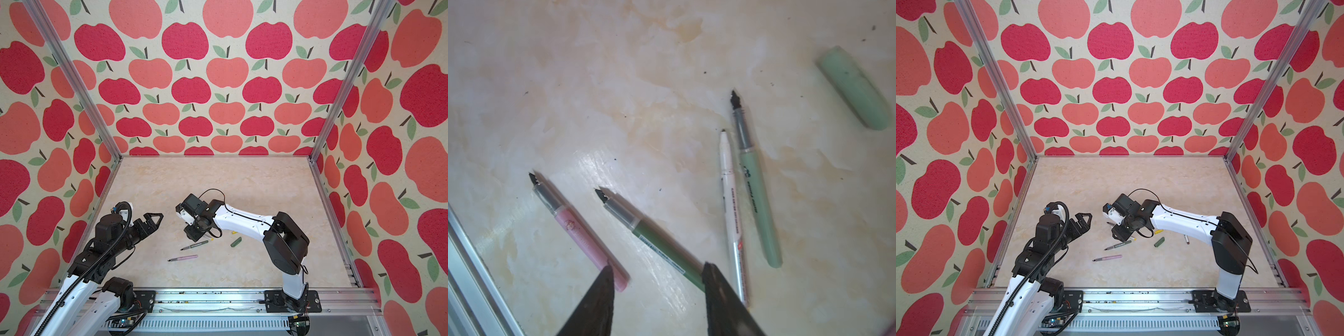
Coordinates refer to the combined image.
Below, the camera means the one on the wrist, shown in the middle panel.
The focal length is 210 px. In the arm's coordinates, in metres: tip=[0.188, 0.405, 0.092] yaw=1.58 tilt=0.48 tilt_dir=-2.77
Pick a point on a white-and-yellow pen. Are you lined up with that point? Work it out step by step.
White-and-yellow pen: pixel (733, 217)
Spot straight below the gripper: (674, 220)
Gap right in the image ≈ 0.044 m
Gap up in the image ≈ 0.007 m
Image right, in the arm's axes = (cos(yaw), sin(yaw)) = (cos(1.58), sin(1.58)) = (-0.009, 1.000)
Image up, in the arm's axes = (-sin(yaw), cos(yaw)) = (-1.000, -0.009)
Move = gap right × image right + gap up × image up = 0.044 × (-0.009, 1.000) + 0.007 × (-1.000, -0.009) = (-0.007, 0.044) m
Target = tip + move = (0.188, 0.405) + (-0.007, 0.044) = (0.181, 0.449) m
Distance to move = √((-0.007)² + 0.044²) = 0.045 m
Lined up (within 0.02 m)? 0.045 ≥ 0.02, so no
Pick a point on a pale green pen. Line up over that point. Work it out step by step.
Pale green pen: pixel (757, 197)
Spot straight below the gripper: (674, 220)
Gap right in the image ≈ 0.061 m
Gap up in the image ≈ 0.020 m
Image right, in the arm's axes = (cos(yaw), sin(yaw)) = (cos(1.58), sin(1.58)) = (-0.009, 1.000)
Image up, in the arm's axes = (-sin(yaw), cos(yaw)) = (-1.000, -0.009)
Move = gap right × image right + gap up × image up = 0.061 × (-0.009, 1.000) + 0.020 × (-1.000, -0.009) = (-0.021, 0.061) m
Target = tip + move = (0.188, 0.405) + (-0.021, 0.061) = (0.167, 0.466) m
Distance to move = √((-0.021)² + 0.061²) = 0.065 m
Lined up to begin with (within 0.02 m)? 0.065 ≥ 0.02, so no
